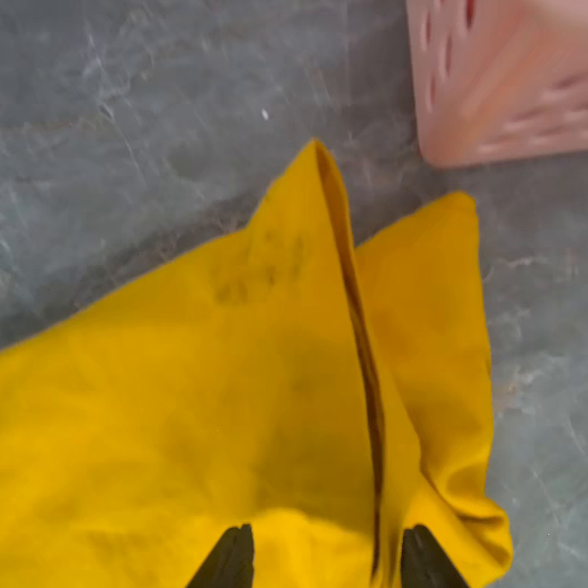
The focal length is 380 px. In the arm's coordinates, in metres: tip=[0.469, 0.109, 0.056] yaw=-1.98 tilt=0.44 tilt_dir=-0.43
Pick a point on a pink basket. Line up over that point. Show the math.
Pink basket: pixel (536, 74)
Spot straight below the gripper: (328, 500)
Gap right in the picture ≈ 0.036 m
Gap up in the picture ≈ 0.095 m
Picture right, in the arm's axes = (cos(yaw), sin(yaw)) = (cos(-1.98), sin(-1.98)) = (-0.398, -0.917)
Picture up, in the arm's axes = (-sin(yaw), cos(yaw)) = (0.917, -0.398)
Move = gap right · picture right + gap up · picture up = 0.036 · (-0.398, -0.917) + 0.095 · (0.917, -0.398) = (0.073, -0.071) m
New position = tip + move = (0.469, 0.109) + (0.073, -0.071) = (0.542, 0.038) m
Length of the move = √(0.073² + (-0.071)²) = 0.102 m
Lined up already (within 0.02 m)? 0.102 ≥ 0.02, so no
